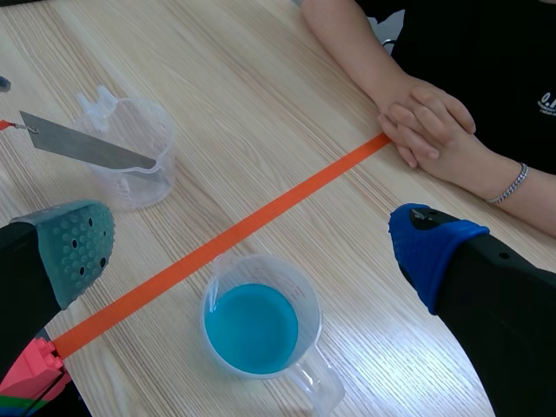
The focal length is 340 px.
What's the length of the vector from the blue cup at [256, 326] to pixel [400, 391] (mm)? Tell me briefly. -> The distance separating the blue cup at [256, 326] and pixel [400, 391] is roughly 154 mm.
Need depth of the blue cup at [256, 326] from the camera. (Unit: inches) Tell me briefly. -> The estimated depth of the blue cup at [256, 326] from the camera is 12.6 in.
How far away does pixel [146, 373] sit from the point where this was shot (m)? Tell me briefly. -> Along the camera's viewing axis, pixel [146, 373] is 0.297 m out.
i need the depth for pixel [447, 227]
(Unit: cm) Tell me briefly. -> Pixel [447, 227] has a depth from the camera of 8.9 cm.
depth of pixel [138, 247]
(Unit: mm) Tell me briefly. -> The depth of pixel [138, 247] is 354 mm.
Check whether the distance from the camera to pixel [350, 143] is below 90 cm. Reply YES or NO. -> YES
